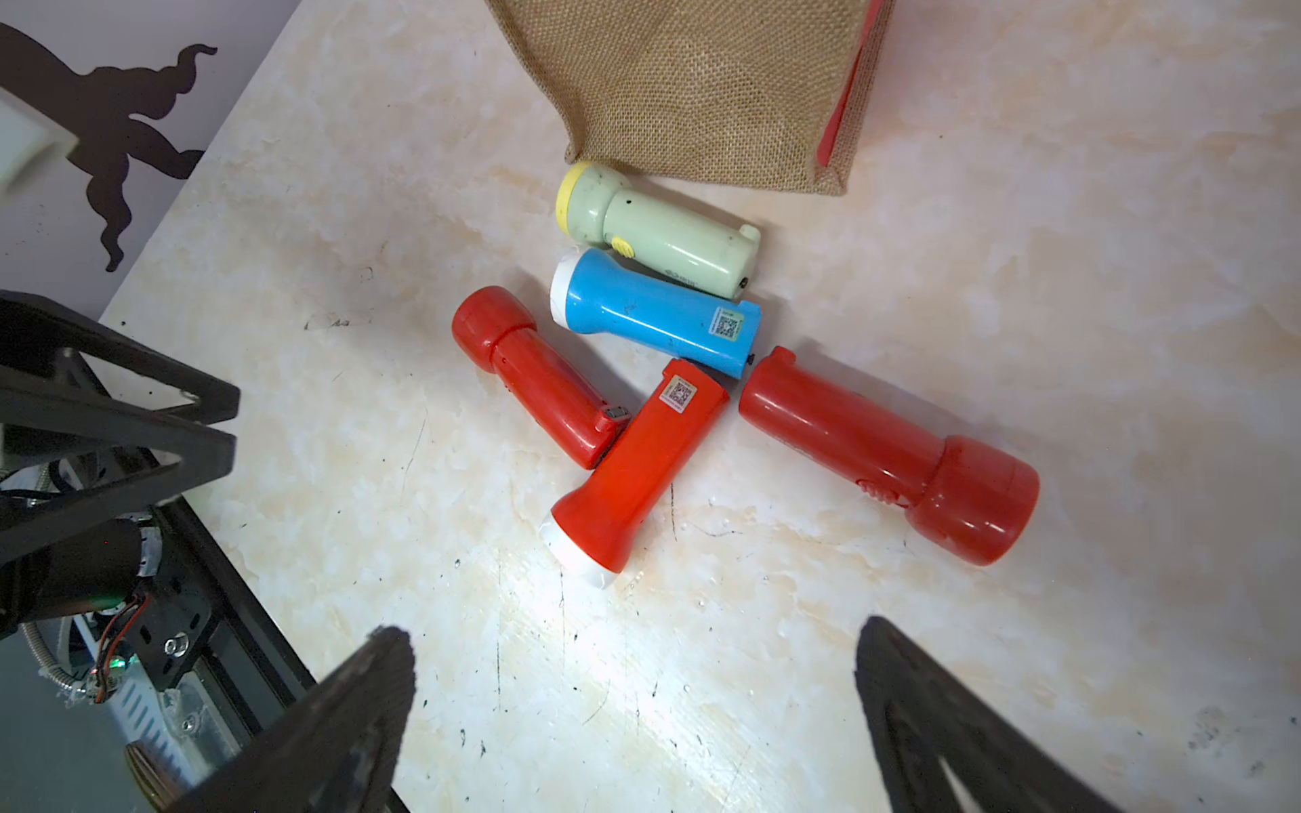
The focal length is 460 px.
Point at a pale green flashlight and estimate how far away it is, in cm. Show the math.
Location: (663, 232)
Edge pixels: (558, 191), (754, 270)
Size in the image = √((754 − 558)² + (270 − 191)²) = 211 px
Actual size ≈ 12.3 cm
Distance from the camera = focal length × actual size / size in the image = 460 × 12.3 / 211 = 26.8 cm
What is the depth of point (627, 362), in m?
0.286
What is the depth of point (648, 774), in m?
0.235
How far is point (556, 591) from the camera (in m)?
0.269
